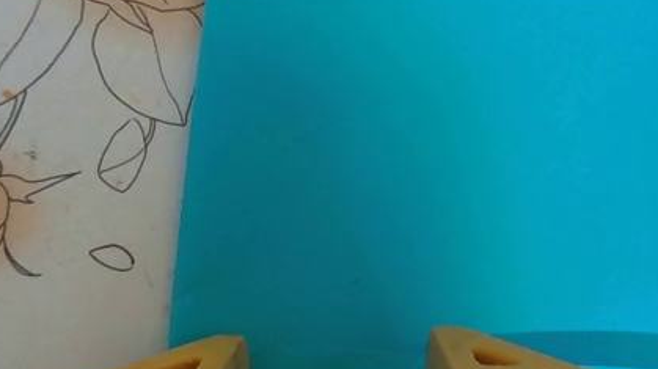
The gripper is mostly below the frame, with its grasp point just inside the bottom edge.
For alignment with the blue paper @ <464, 102>, is a left correction of the hand required?
Answer:
no
How far is the blue paper @ <464, 102> from where the picture was taken? I need it in millimeters. Tell me briefly.
Answer:
It's roughly 103 millimeters from the lens.
